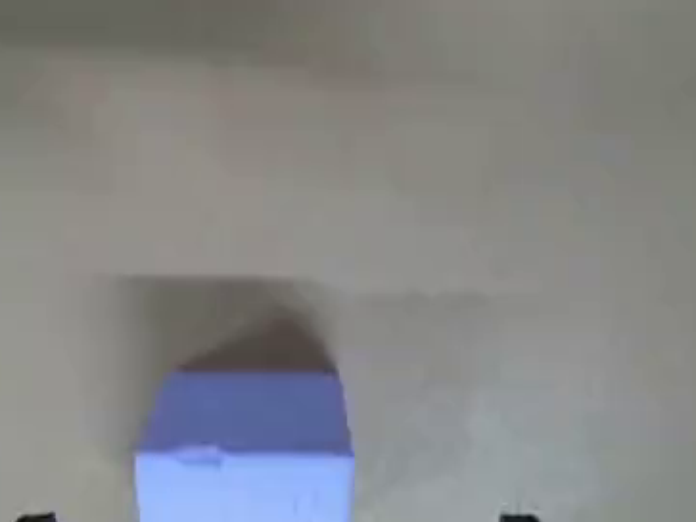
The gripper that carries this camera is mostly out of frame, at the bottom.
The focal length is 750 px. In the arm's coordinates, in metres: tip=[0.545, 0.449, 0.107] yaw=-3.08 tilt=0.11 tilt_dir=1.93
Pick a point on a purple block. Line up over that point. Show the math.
Purple block: at (244, 457)
Where the gripper would land: (293, 355)
Offset right in the picture ≈ -0.012 m
Offset up in the picture ≈ -0.006 m
Picture right, in the arm's axes = (cos(yaw), sin(yaw)) = (cos(-3.08), sin(-3.08)) = (-0.998, -0.062)
Picture up, in the arm's axes = (-sin(yaw), cos(yaw)) = (0.062, -0.998)
Move = offset right × picture right + offset up × picture up = -0.012 × (-0.998, -0.062) + (-0.006) × (0.062, -0.998) = (0.012, 0.007) m
New position = tip + move = (0.545, 0.449) + (0.012, 0.007) = (0.557, 0.456) m
Distance to move = √(0.012² + 0.007²) = 0.014 m
Lined up already (within 0.02 m)? 0.014 < 0.02, so yes
